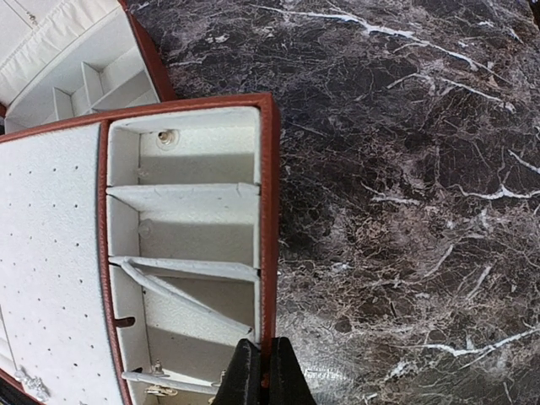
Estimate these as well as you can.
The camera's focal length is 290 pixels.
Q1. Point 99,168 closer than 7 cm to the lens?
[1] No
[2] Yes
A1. 1

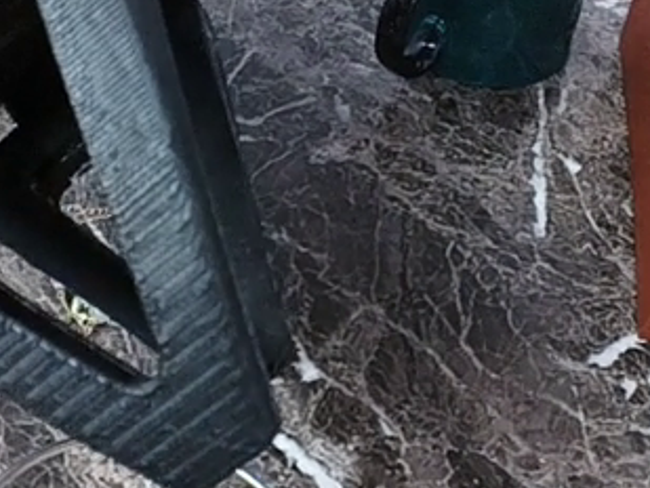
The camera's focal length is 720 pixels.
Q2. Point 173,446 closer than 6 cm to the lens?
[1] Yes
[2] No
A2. 2

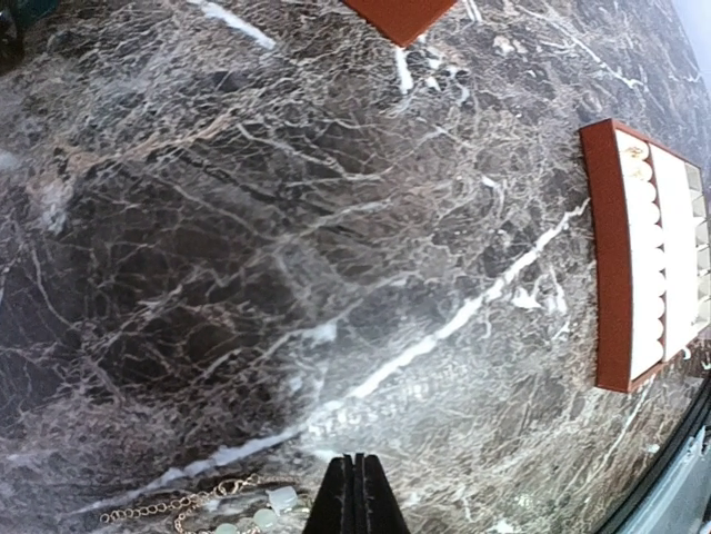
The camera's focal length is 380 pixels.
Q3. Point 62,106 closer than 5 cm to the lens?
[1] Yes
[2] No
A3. 2

